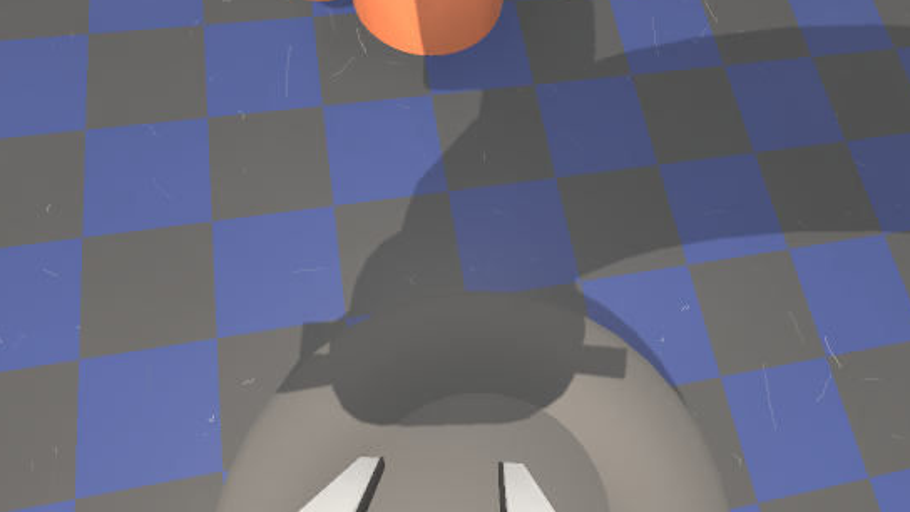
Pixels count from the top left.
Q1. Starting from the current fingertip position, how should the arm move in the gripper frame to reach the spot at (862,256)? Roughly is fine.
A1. right: 0.19 m, up: 0.06 m, forward: 0.08 m

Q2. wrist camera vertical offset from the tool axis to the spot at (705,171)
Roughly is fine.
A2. up: 0.10 m

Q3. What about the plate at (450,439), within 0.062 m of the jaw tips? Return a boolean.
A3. true

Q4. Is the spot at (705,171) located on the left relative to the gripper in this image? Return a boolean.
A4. false

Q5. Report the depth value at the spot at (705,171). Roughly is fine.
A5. 0.18 m

